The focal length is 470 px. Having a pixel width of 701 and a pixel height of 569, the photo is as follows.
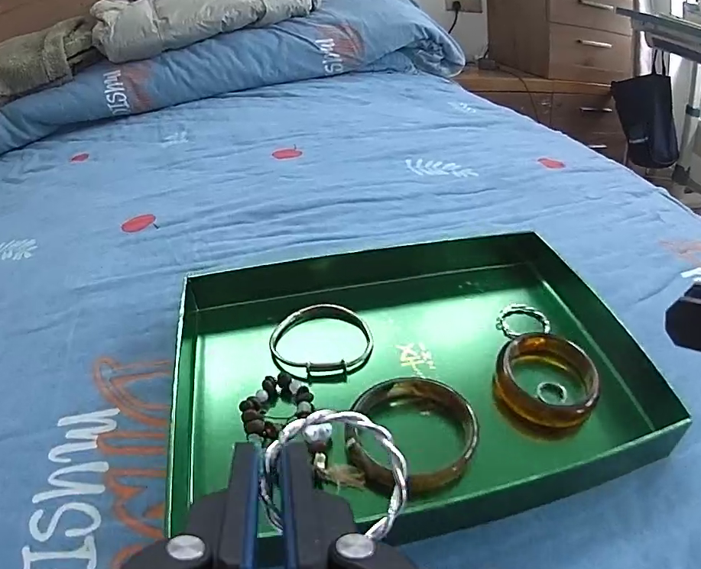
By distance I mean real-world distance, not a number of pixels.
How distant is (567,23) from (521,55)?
0.816 feet

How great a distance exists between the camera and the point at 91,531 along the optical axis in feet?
0.660

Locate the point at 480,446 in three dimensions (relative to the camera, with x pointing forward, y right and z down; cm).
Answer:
(25.3, 7.8, 9.1)

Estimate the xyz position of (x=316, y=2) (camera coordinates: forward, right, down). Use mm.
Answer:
(1143, -60, -791)

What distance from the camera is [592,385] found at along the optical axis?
27.3cm

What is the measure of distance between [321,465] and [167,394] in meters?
0.121

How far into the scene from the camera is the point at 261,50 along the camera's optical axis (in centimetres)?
106.2

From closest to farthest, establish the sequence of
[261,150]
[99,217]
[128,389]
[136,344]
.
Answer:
1. [128,389]
2. [136,344]
3. [99,217]
4. [261,150]

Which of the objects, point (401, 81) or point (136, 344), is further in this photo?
point (401, 81)

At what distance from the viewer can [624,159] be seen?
1.741 metres

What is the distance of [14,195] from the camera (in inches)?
26.25

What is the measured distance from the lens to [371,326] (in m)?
0.341

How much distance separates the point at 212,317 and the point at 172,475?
164mm

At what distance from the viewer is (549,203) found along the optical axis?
52.0 centimetres

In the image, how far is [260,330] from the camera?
0.339m

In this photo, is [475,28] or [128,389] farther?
[475,28]

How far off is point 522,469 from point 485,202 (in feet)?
1.140
